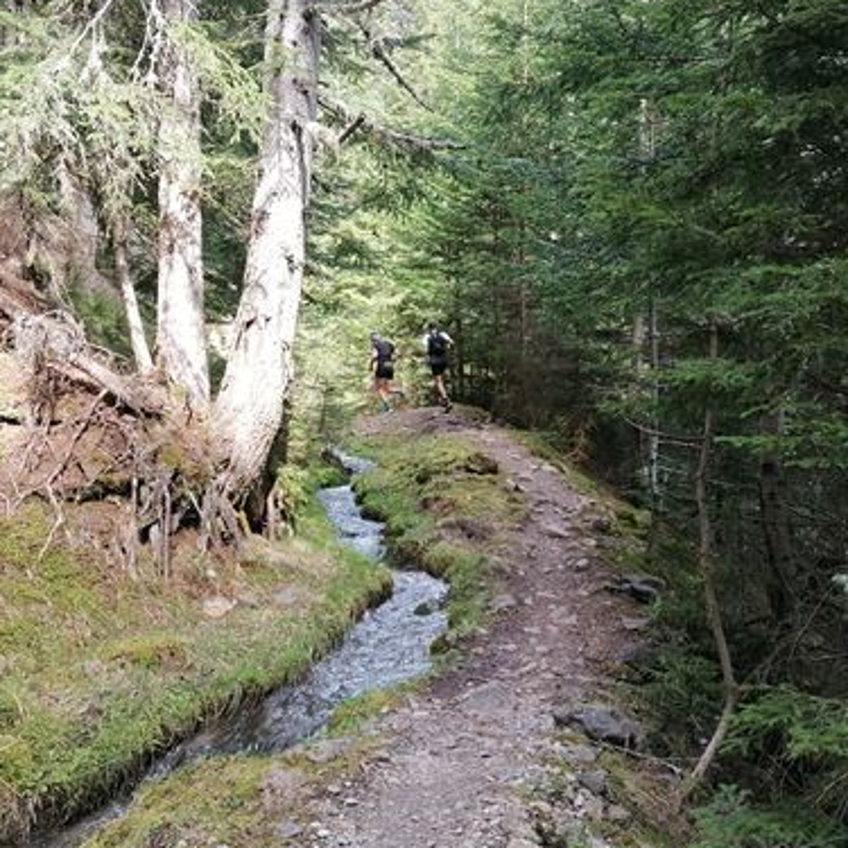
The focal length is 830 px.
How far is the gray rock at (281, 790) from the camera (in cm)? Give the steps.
Endpoints: (262, 788), (304, 788)
Real size ~ 27.2 cm
Size in pixels = 304 - 262 = 42 px
Depth = focal length * real size / size in pixels = 830 * 27.2 / 42 = 537.5 cm
